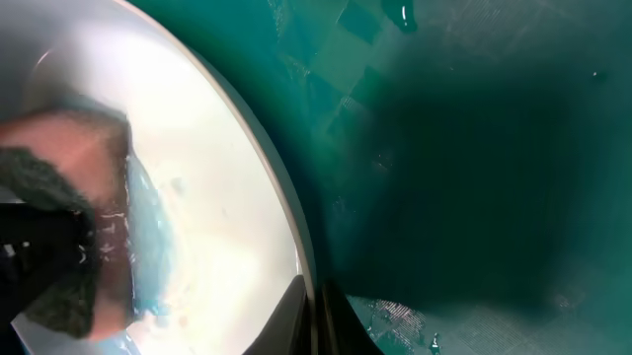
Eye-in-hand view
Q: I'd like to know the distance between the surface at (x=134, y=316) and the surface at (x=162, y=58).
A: about 4.5 inches
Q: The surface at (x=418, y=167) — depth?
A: about 3.3 inches
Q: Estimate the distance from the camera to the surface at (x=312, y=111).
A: about 3.6 inches
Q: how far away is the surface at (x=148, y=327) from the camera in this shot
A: about 5.7 inches
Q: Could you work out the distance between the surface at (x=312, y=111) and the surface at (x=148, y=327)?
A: about 4.9 inches
